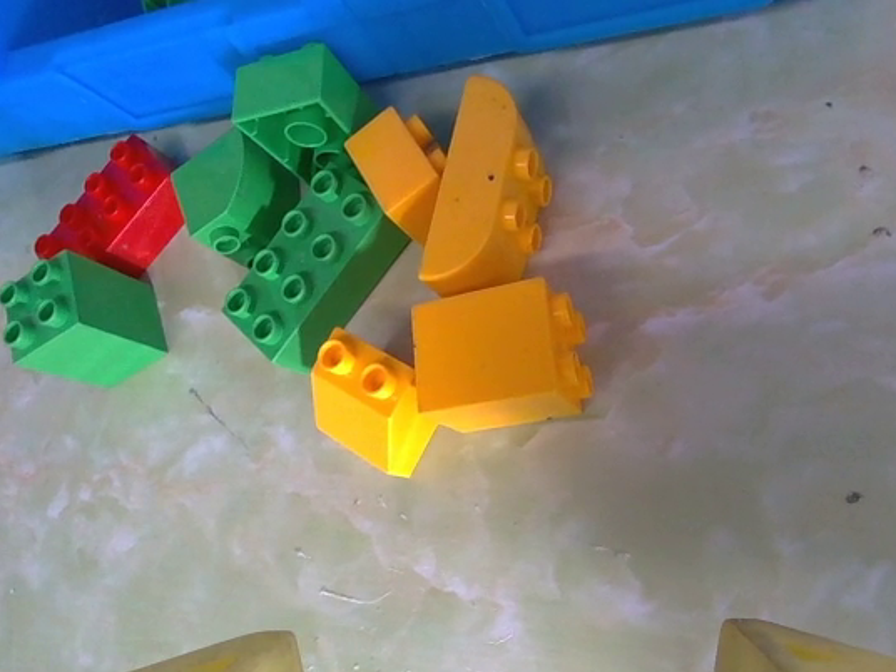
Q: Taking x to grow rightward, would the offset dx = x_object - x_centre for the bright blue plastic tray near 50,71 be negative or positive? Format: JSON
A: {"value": "negative"}
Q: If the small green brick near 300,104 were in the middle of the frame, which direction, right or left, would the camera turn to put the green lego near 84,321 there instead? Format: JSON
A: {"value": "left"}
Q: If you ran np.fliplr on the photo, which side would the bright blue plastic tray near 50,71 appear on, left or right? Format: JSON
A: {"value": "right"}
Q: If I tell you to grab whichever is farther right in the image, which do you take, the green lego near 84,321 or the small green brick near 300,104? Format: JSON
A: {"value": "the small green brick"}
